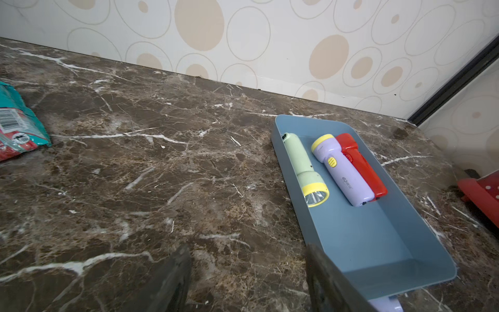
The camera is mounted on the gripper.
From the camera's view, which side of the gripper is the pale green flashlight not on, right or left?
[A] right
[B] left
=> B
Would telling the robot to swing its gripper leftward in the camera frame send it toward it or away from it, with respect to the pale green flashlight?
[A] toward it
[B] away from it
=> B
